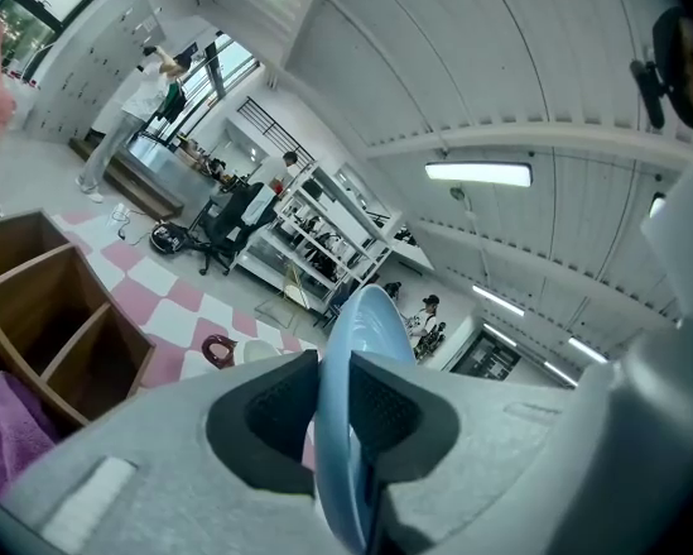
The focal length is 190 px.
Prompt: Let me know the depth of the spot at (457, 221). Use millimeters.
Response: 3041

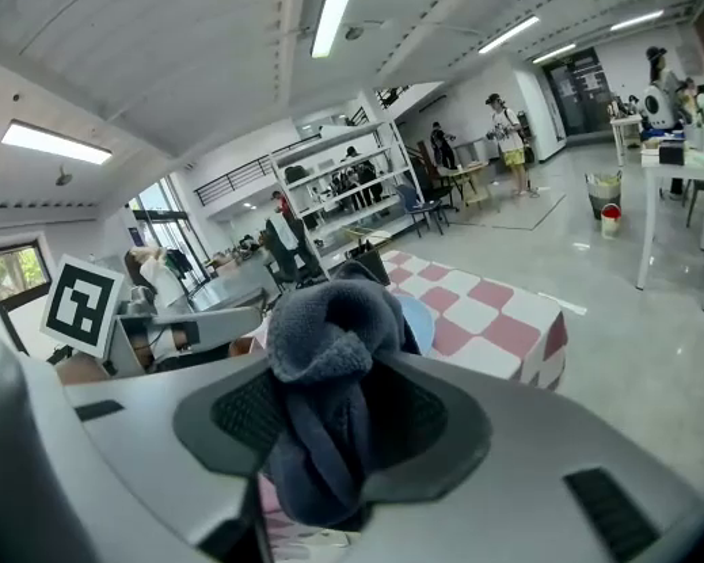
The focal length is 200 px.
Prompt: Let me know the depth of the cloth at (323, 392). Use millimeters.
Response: 82

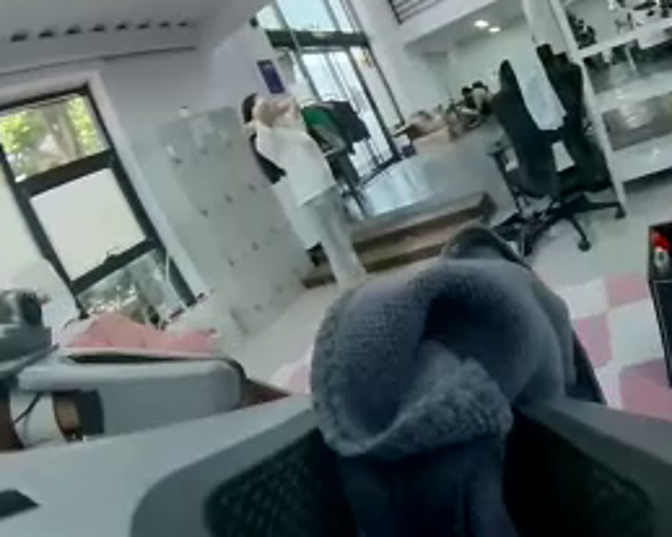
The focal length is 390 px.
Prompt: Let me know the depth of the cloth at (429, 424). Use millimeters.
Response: 73

